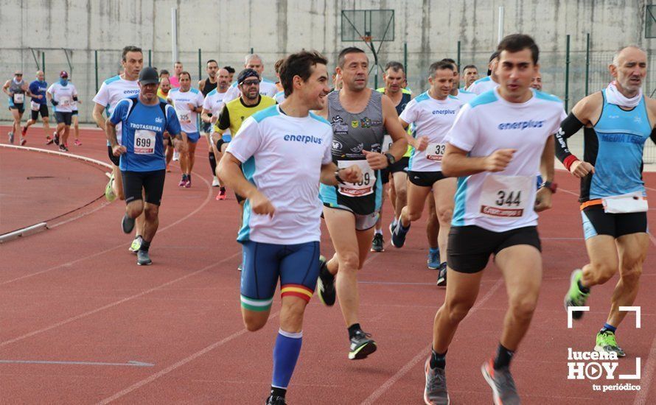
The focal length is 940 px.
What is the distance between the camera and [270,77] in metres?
36.9

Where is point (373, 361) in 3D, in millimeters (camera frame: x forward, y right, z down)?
(6289, 302, 1063)

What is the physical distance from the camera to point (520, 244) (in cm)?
496

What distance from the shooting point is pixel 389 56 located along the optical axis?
1407 inches

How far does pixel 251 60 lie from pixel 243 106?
2.18 meters

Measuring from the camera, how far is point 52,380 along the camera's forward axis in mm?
5859

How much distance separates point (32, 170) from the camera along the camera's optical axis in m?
20.2

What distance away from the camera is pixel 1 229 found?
1229 centimetres

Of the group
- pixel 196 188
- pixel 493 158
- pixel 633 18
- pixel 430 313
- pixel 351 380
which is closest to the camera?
pixel 493 158

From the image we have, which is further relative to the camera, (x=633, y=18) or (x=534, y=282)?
(x=633, y=18)

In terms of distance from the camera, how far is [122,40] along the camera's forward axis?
37594 millimetres

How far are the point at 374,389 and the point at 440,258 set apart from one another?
369cm

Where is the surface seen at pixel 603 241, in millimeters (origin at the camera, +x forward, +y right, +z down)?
(6289, 1833, 258)

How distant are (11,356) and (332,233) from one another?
7.72 ft

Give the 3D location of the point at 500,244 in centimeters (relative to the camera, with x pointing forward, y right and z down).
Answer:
(506, 92, 22)

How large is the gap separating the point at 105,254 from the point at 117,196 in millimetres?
862

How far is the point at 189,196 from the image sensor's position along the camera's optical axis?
16.3 metres

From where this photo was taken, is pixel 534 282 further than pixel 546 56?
No

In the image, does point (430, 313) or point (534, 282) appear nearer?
point (534, 282)

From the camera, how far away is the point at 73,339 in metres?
6.95

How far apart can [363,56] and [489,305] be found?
2571 mm

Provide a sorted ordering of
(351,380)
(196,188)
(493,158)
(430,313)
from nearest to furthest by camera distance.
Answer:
(493,158) < (351,380) < (430,313) < (196,188)

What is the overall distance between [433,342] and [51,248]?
273 inches
